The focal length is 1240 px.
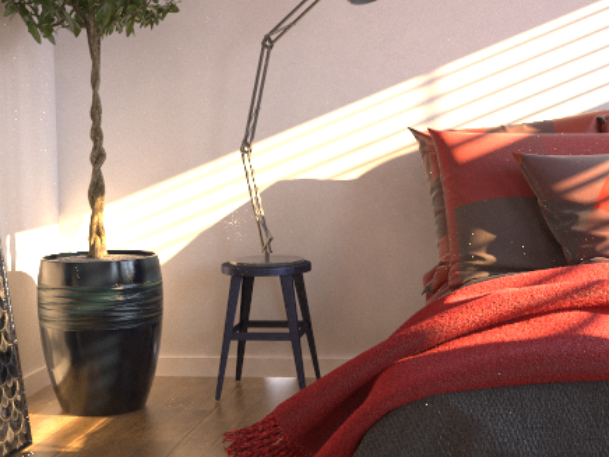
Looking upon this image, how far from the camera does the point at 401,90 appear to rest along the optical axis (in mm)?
4744

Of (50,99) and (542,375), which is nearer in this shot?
(542,375)

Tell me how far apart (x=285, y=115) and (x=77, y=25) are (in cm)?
91

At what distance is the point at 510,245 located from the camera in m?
3.95

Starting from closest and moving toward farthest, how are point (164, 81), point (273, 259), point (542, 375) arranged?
point (542, 375) → point (273, 259) → point (164, 81)

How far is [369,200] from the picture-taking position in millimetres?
4804

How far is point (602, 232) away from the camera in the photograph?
3777mm

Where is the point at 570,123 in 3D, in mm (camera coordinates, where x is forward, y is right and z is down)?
(4420, 959, -378)

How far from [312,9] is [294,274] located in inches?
40.5

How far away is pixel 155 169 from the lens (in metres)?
4.94

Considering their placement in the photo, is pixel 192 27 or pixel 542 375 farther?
pixel 192 27

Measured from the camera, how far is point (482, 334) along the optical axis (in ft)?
9.10

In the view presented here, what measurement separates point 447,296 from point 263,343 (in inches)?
72.6

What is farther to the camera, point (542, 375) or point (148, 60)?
point (148, 60)

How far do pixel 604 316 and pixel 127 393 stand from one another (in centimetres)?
208

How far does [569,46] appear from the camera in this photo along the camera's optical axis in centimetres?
462

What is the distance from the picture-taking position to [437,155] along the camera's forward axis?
166 inches

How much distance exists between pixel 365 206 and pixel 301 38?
0.70 meters

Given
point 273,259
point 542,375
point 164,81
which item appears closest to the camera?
point 542,375

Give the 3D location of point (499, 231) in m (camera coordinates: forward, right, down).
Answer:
(3.97, 0.63, 0.01)

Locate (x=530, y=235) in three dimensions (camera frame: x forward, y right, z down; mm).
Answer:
(3950, 724, 22)

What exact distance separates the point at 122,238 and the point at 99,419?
3.08 ft

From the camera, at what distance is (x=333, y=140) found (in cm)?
481
